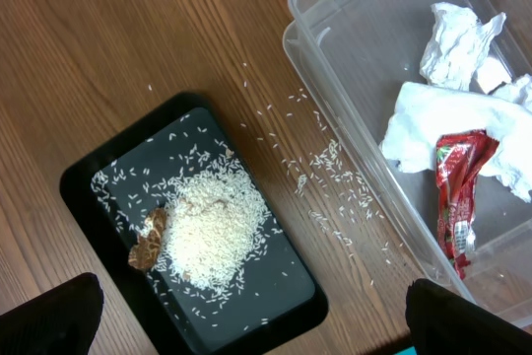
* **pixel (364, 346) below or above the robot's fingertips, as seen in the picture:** Below.
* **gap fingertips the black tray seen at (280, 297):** 28.4 cm.
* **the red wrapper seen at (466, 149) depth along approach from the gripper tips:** 20.7 cm.
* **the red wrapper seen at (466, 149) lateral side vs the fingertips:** Right.
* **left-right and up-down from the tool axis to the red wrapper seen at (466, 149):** Right by 19.6 cm / down by 3.3 cm.
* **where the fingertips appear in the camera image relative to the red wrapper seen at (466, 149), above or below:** Below.
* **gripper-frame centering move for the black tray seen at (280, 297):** Right by 2.7 cm / down by 20.6 cm.
